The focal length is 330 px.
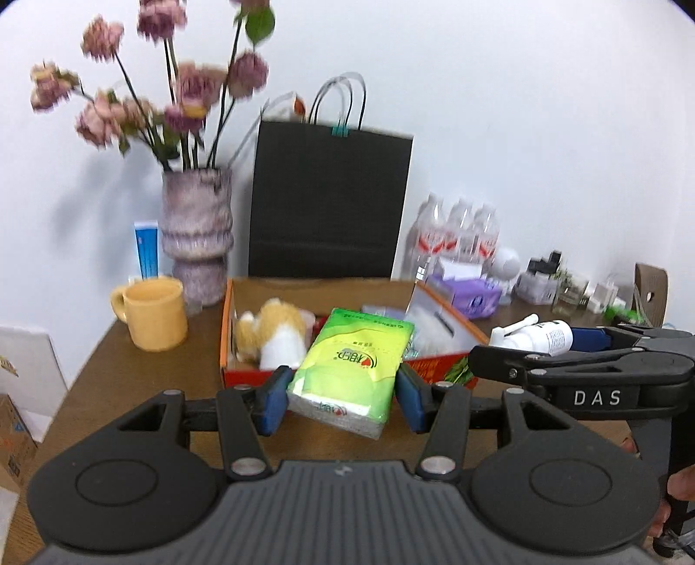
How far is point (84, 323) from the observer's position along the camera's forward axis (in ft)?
1.985

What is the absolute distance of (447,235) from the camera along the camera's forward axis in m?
0.669

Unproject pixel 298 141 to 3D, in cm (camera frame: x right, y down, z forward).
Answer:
(-7.2, -23.5, 46.8)

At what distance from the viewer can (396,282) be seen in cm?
57.1

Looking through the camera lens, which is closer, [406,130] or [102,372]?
[102,372]

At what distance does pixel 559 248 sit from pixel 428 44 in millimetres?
672

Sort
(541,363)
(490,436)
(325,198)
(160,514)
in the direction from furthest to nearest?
(325,198)
(490,436)
(541,363)
(160,514)

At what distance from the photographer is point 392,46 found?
1.695 ft

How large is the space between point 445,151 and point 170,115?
0.542 m

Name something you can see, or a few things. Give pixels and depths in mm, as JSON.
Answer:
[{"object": "desk", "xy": [130, 383], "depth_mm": 335}, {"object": "yellow mug", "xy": [152, 315], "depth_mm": 385}, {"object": "cardboard box", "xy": [224, 343], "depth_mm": 329}, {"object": "black paper bag", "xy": [330, 204], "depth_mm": 514}, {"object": "green tissue pack", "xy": [352, 370], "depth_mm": 146}, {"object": "plush toy", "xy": [272, 337], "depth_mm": 353}]

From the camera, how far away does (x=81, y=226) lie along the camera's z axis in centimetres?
52.4

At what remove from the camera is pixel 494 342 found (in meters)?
0.176

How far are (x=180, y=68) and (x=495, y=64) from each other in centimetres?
66.8

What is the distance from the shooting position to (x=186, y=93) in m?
0.316

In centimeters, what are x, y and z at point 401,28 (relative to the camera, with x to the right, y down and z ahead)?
(11.6, -54.3, 50.1)

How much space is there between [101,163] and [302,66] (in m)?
0.449

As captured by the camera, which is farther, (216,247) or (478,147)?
(478,147)

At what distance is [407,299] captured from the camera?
1.944 feet
